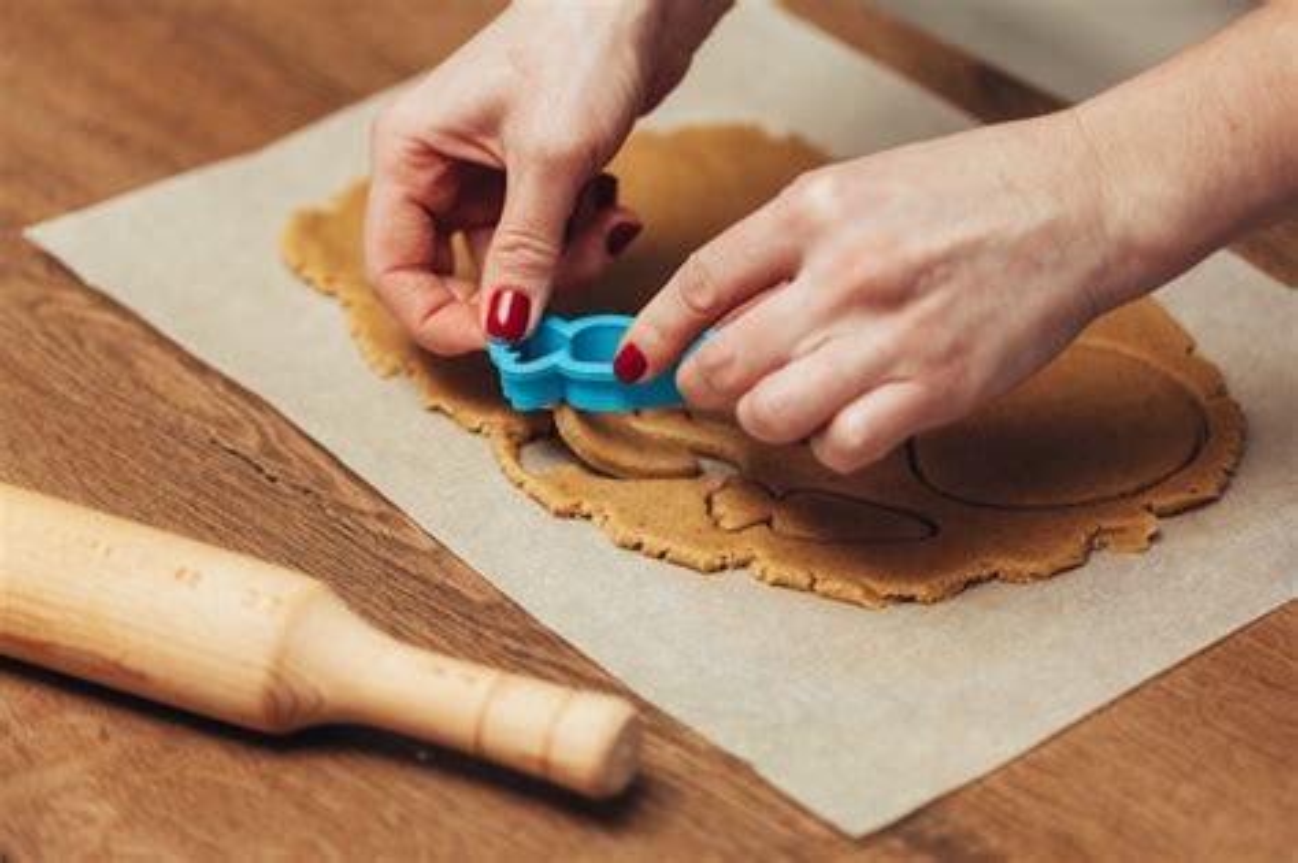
depth margin pixel (12, 173) over the plastic cookie cutter at (579, 368) (cm) = 17.6
the rolled dough at (776, 497) distance from viewpoint (cm) = 95.8
depth reading for pixel (266, 615) (cm) = 83.7
dist the rolled dough at (776, 497) to pixel (598, 491) (cm) = 5.5
depth to pixel (1096, 532) (cm) = 94.3
depth to pixel (598, 491) (cm) = 96.0
